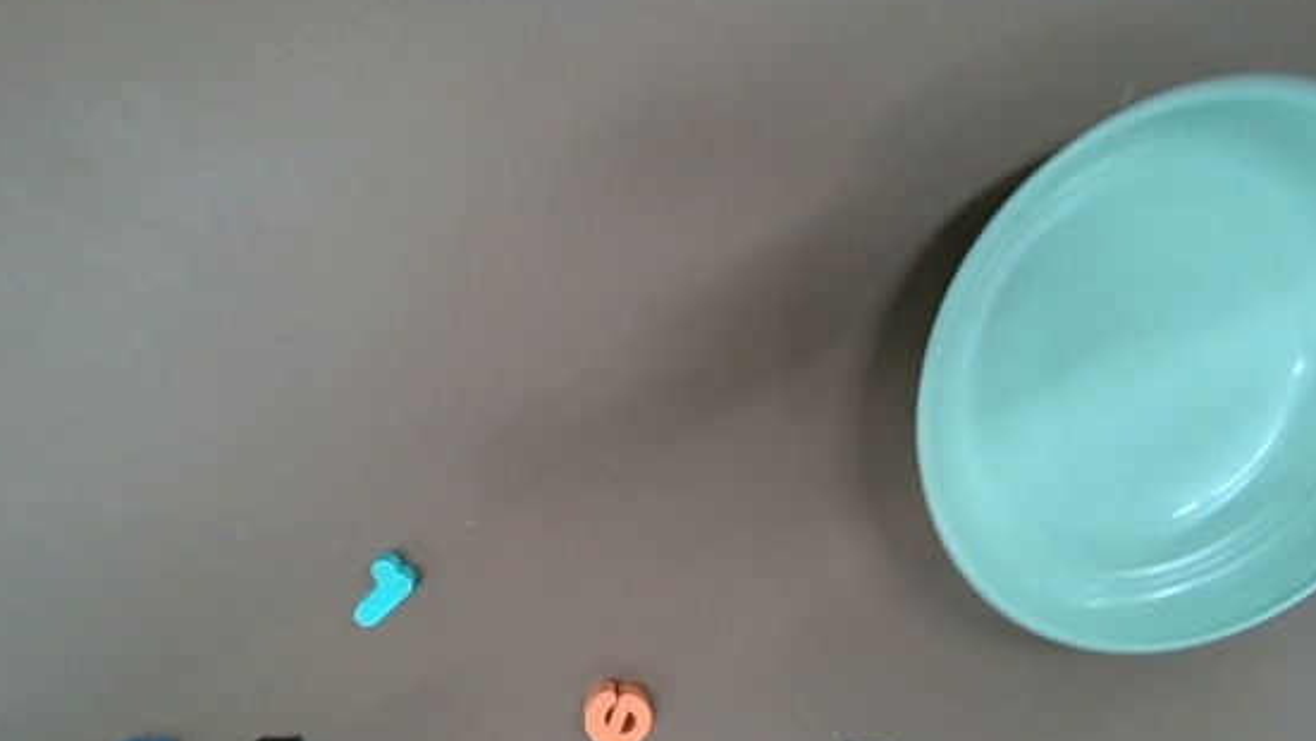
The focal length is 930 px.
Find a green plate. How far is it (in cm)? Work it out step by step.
Location: (1159, 383)
Edge pixels: (1159, 96), (1159, 648)
Size in pixels = 648 - 96 = 552 px
True size ≈ 19.1 cm
Depth = focal length * true size / size in pixels = 930 * 19.1 / 552 = 32.2 cm
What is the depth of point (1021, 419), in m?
0.32
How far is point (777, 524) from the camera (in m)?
0.34
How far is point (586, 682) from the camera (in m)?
0.35
